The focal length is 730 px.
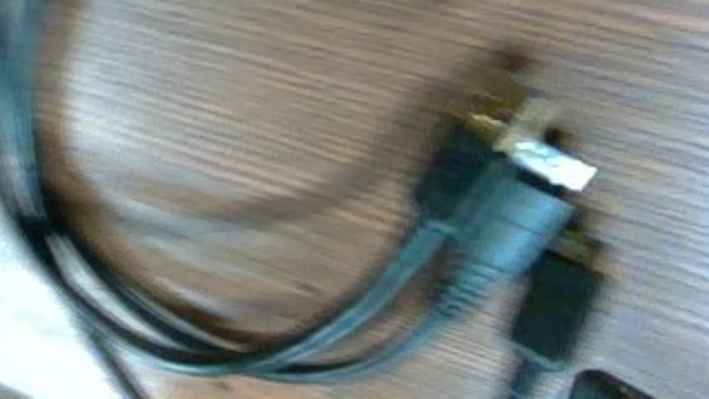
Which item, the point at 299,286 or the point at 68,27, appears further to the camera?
the point at 299,286

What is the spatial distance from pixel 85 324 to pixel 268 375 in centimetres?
6.3

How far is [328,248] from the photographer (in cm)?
18.1

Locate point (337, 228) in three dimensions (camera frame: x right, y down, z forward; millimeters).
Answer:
(-5, 7, 177)

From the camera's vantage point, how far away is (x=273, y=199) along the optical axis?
0.18 meters

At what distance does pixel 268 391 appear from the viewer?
0.22 m

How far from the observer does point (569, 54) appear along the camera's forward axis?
13.9 centimetres

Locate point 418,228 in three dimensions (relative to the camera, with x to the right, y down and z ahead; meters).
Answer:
(0.013, 0.006, 0.163)

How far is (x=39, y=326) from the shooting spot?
241mm

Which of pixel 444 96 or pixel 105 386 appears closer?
pixel 444 96

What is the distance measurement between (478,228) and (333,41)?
0.05 m

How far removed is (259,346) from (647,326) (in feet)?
0.31

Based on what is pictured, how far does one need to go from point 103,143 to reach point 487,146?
0.329 feet

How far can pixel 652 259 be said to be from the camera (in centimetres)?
15.7

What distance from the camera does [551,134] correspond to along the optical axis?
0.15 m

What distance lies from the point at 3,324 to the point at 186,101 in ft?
0.44

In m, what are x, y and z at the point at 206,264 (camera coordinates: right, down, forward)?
(-0.041, 0.018, 0.198)

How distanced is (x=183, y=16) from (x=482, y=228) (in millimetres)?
78

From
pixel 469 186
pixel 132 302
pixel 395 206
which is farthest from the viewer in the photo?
pixel 132 302

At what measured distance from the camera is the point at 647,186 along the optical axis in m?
0.15

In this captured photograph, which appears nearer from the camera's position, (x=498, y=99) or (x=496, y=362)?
(x=498, y=99)

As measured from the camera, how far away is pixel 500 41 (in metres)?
0.14

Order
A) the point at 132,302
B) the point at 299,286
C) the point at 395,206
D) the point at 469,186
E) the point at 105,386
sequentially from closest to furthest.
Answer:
the point at 469,186 < the point at 395,206 < the point at 299,286 < the point at 132,302 < the point at 105,386
